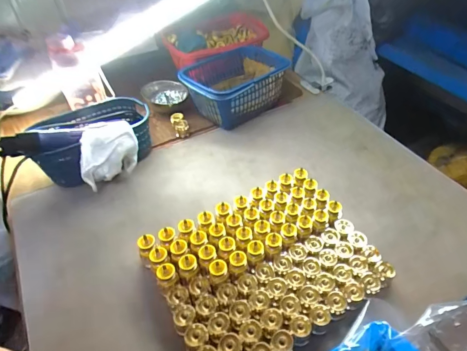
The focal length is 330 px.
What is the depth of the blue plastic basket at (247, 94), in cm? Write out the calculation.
Edge pixels: (195, 107), (289, 60)
Actual size ≈ 27.1 cm
Apparent size = √((289 − 195)² + (107 − 60)²) = 105 px
Distance = focal length × actual size ÷ apparent size = 330 × 27.1 ÷ 105 = 85.2 cm
